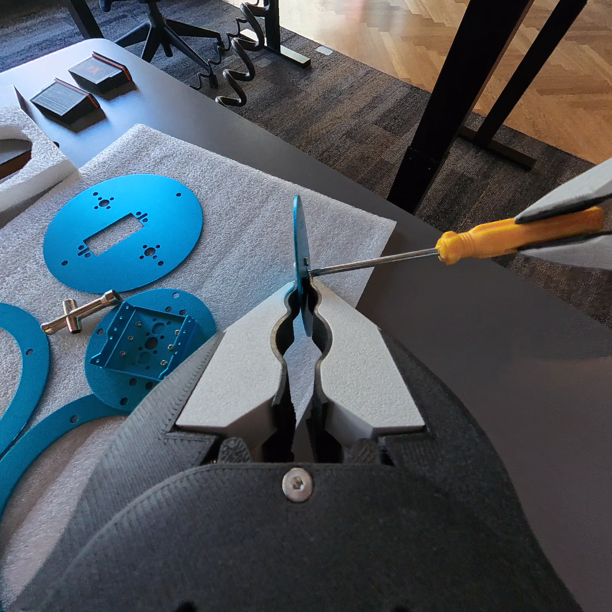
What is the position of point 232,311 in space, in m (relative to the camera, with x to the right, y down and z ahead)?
(-0.052, 0.004, 0.182)

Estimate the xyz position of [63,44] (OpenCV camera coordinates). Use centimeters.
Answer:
(-155.8, -168.1, 164.9)

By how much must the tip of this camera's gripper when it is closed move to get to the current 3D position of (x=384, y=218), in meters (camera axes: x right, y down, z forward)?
(0.069, -0.062, 0.071)

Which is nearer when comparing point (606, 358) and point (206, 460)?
point (206, 460)

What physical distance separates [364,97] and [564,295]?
145.6 centimetres

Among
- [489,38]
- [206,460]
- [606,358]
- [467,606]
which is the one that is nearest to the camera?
[467,606]

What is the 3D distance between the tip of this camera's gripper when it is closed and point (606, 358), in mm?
214

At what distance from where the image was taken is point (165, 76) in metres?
0.306

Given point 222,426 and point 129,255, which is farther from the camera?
point 129,255

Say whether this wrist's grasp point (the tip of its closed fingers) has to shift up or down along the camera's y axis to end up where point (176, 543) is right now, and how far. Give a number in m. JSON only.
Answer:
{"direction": "down", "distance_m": 0.054}

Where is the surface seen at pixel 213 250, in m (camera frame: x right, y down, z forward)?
(-0.073, -0.044, 0.203)

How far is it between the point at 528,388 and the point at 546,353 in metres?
0.031

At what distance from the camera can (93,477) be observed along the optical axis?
0.183 feet

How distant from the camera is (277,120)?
1405 mm

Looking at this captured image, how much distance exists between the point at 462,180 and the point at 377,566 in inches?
62.02

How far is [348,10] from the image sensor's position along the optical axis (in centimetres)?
198.7

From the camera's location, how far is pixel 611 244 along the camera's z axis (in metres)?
0.107

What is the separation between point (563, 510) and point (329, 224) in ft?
0.753

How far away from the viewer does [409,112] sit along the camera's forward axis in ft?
4.826

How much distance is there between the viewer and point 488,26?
37.0cm

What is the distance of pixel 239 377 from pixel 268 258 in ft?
0.448

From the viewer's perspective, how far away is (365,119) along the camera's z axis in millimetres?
1431

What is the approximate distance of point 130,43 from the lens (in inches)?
58.15

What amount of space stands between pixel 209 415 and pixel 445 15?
10.524 feet

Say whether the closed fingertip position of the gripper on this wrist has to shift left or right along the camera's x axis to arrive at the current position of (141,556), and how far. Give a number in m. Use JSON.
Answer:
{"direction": "left", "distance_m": 0.026}

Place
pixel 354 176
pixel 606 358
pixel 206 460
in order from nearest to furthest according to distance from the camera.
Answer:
pixel 206 460, pixel 606 358, pixel 354 176

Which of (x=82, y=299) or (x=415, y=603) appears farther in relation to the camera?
(x=82, y=299)
